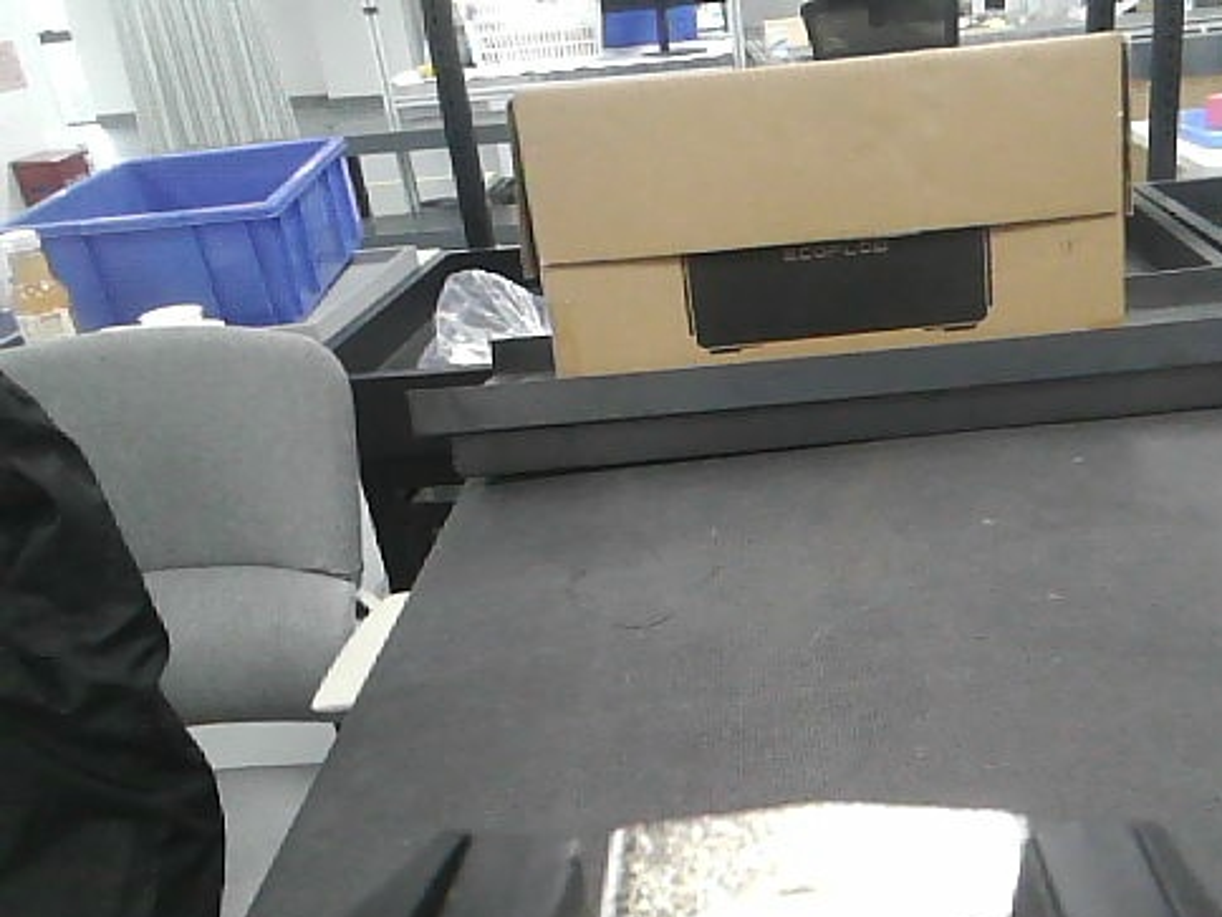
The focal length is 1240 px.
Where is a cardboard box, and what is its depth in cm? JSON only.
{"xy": [824, 188], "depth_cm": 96.2}
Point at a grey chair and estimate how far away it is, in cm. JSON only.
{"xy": [193, 481], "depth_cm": 123.6}
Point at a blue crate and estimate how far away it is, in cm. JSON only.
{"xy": [193, 231], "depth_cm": 150.7}
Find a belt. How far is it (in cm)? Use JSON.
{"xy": [1013, 584], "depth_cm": 79.8}
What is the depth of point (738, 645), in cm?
76.1
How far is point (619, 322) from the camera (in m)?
1.00
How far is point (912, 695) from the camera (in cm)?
69.5
